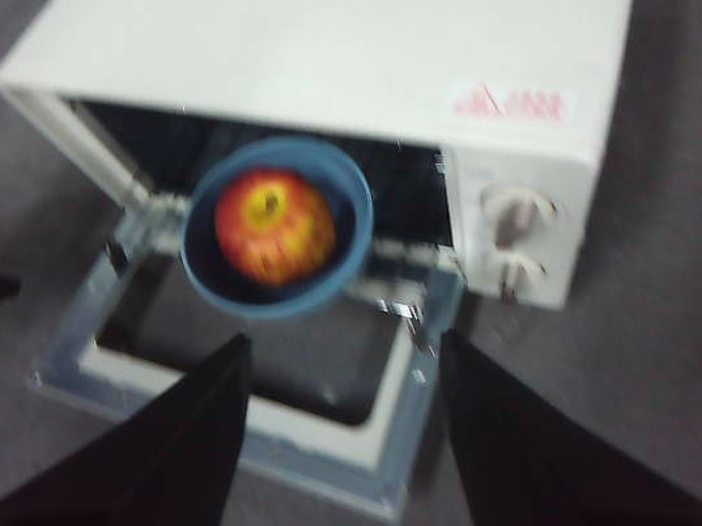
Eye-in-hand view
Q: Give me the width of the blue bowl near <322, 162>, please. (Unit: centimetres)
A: approximately 11.8 centimeters
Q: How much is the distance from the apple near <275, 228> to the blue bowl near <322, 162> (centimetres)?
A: approximately 5.2 centimeters
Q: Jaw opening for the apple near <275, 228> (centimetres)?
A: approximately 7.0 centimeters
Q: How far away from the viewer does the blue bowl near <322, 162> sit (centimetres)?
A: approximately 36.7 centimeters
